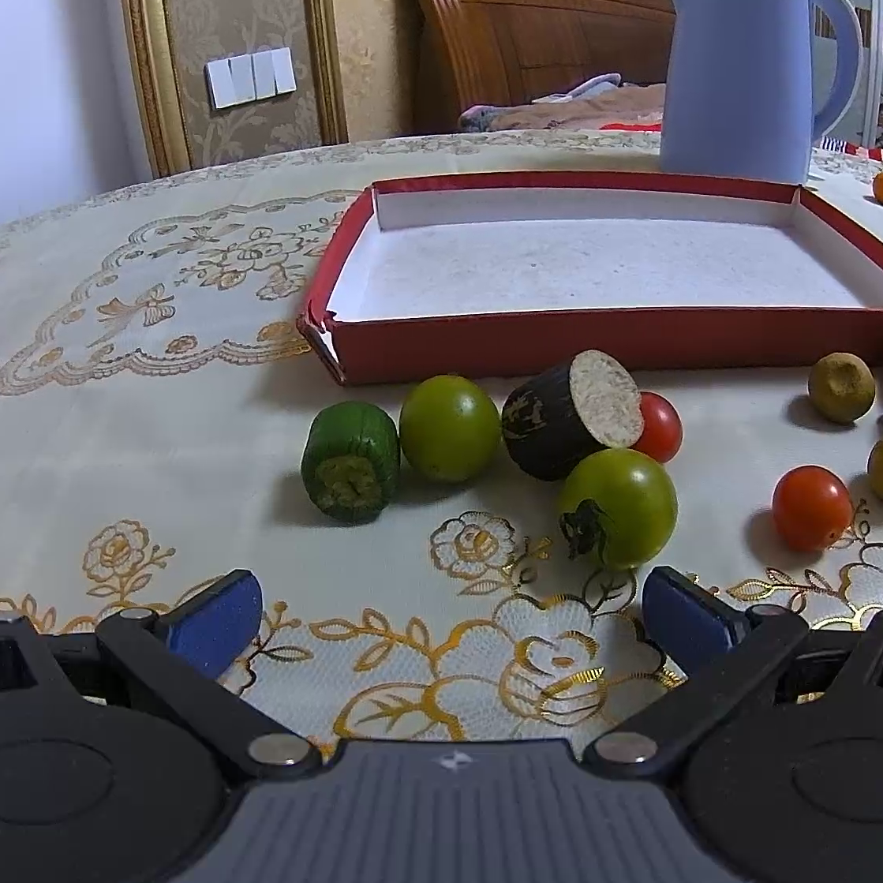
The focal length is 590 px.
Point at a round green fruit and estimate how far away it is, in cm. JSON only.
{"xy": [450, 428], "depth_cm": 18.3}
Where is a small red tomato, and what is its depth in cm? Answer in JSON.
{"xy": [659, 426], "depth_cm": 18.7}
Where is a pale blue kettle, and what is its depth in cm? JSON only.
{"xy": [744, 63], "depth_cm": 38.7}
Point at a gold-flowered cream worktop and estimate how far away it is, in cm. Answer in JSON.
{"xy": [65, 414], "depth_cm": 24.2}
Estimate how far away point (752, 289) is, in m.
0.297
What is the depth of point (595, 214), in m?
0.377
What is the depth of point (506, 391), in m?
0.230
